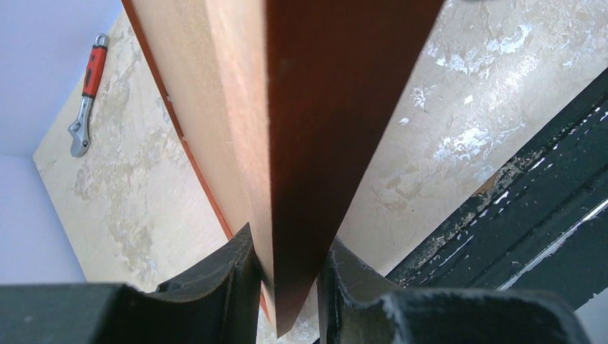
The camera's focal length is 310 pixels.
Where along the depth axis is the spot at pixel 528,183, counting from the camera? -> That's 30.1 cm.
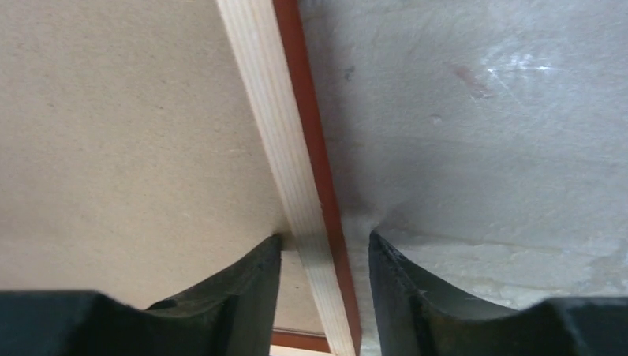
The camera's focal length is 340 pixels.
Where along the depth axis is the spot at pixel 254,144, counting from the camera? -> That's 12.5 cm.
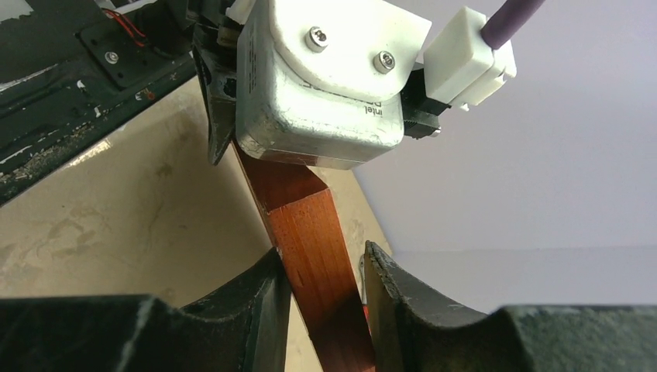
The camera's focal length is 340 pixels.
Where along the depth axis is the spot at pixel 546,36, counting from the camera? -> That's 54.8 cm.
